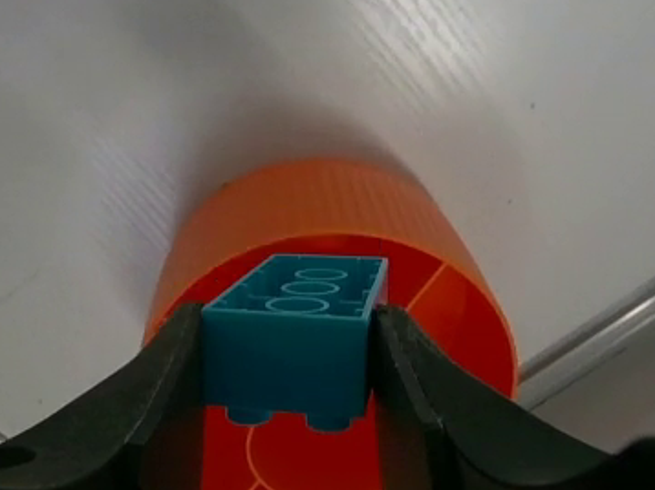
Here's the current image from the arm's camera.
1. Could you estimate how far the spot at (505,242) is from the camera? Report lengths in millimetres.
The camera is 361 mm from the spot at (505,242).
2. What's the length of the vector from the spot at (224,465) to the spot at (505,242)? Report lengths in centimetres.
It's about 17.2 cm.
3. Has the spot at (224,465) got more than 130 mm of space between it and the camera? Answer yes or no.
Yes.
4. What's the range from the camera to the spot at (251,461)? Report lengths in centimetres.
Close to 25.9 cm.
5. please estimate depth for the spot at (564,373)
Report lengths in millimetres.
419 mm.
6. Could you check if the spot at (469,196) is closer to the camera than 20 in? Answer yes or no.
Yes.
